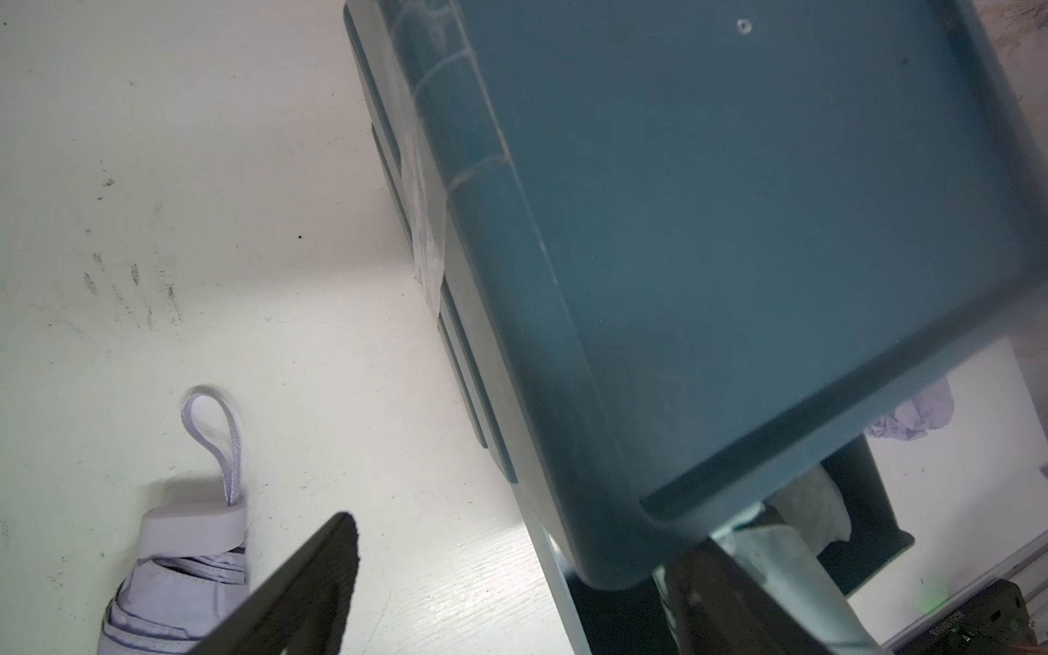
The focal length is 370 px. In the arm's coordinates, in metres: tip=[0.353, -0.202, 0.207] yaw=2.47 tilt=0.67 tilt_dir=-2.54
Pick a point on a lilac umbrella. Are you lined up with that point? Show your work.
Lilac umbrella: at (182, 567)
Where the gripper would land if lowered straight down: (460, 435)
Offset right in the picture ≈ -0.165 m
Offset up in the picture ≈ -0.064 m
Picture right, in the arm's axes = (cos(yaw), sin(yaw)) = (cos(2.47), sin(2.47)) = (-0.783, 0.622)
Picture up, in the arm's axes = (-sin(yaw), cos(yaw)) = (-0.622, -0.783)
Move = offset right × picture right + offset up × picture up = -0.165 × (-0.783, 0.622) + (-0.064) × (-0.622, -0.783) = (0.169, -0.053) m
New position = tip + move = (0.353, -0.202) + (0.169, -0.053) = (0.522, -0.255) m
Distance to move = √(0.169² + (-0.053)²) = 0.177 m
Lined up (within 0.02 m)? 0.177 ≥ 0.02, so no
